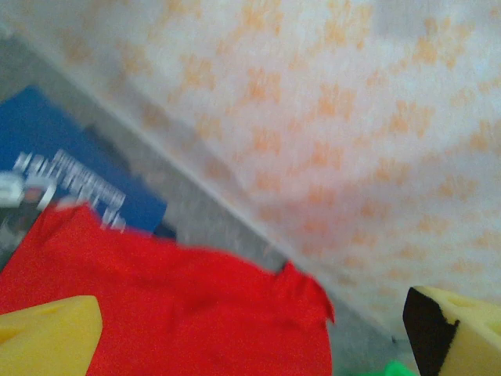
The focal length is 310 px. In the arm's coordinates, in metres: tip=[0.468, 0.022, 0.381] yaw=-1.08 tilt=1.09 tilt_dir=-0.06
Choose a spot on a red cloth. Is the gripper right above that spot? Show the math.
Red cloth: pixel (186, 309)
Where the gripper would land: (33, 316)
Offset right in the picture: about 0.186 m
Offset up in the picture: about 0.011 m
Picture right, in the arm's axes = (cos(yaw), sin(yaw)) = (cos(-1.08), sin(-1.08)) = (0.471, -0.882)
Picture up, in the arm's axes = (-sin(yaw), cos(yaw)) = (0.882, 0.471)
Move = offset right * picture right + offset up * picture up = 0.186 * (0.471, -0.882) + 0.011 * (0.882, 0.471) = (0.097, -0.159) m
Goal = tip + move = (0.468, 0.022) + (0.097, -0.159) = (0.565, -0.137) m
Distance to move = sqrt(0.097^2 + (-0.159)^2) = 0.186 m
Lined up (within 0.02 m)? 0.186 >= 0.02, so no
